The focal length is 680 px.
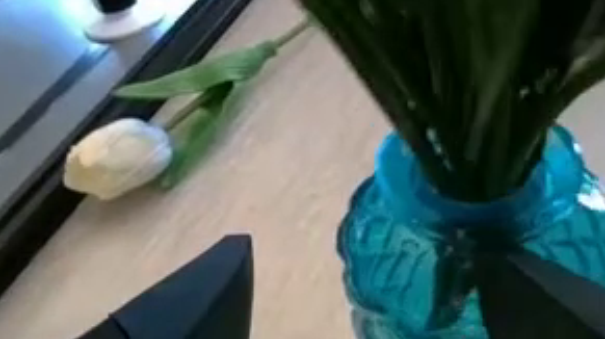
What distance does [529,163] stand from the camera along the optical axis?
0.347 ft

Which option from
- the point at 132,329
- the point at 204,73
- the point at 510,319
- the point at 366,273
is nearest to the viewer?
the point at 132,329

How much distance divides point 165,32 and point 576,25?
0.353m

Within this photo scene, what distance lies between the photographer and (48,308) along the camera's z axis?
0.923ft

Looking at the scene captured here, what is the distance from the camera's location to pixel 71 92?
1.812 m

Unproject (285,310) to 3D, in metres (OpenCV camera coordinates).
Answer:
(-0.006, 0.054, 0.261)

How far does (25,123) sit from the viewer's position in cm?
174.7

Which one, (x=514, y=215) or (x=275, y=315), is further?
(x=275, y=315)

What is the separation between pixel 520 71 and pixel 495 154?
0.57 inches

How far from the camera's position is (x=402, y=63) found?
92 mm

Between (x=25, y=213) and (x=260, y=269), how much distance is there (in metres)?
0.112

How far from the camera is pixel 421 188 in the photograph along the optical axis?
0.371 ft

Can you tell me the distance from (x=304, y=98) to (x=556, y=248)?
0.253m

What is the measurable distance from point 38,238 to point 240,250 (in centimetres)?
23.9

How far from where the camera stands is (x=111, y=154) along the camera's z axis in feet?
0.998

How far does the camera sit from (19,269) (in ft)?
0.977

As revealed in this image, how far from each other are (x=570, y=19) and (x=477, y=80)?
1.4 centimetres

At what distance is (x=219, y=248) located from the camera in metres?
0.096

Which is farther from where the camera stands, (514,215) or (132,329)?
(514,215)

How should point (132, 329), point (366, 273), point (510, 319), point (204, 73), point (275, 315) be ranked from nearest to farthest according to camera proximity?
point (132, 329), point (510, 319), point (366, 273), point (275, 315), point (204, 73)

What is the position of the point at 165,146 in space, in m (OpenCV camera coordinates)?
(-0.065, -0.011, 0.320)

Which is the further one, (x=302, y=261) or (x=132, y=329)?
(x=302, y=261)

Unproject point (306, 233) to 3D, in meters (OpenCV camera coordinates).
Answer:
(0.002, 0.027, 0.287)
